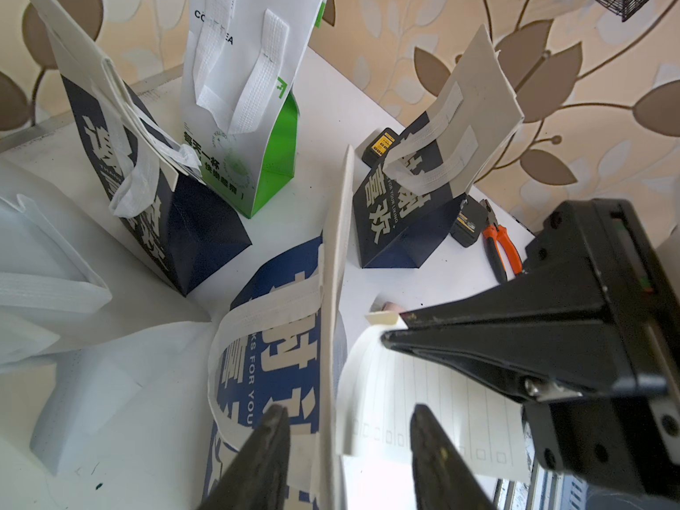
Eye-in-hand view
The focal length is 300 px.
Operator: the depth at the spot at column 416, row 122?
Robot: 35.6 cm
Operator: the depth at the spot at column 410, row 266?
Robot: 45.3 cm
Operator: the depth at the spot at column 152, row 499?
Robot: 26.9 cm
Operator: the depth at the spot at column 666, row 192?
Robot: 49.4 cm
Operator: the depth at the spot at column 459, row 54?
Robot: 54.2 cm
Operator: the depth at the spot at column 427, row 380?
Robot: 15.5 cm
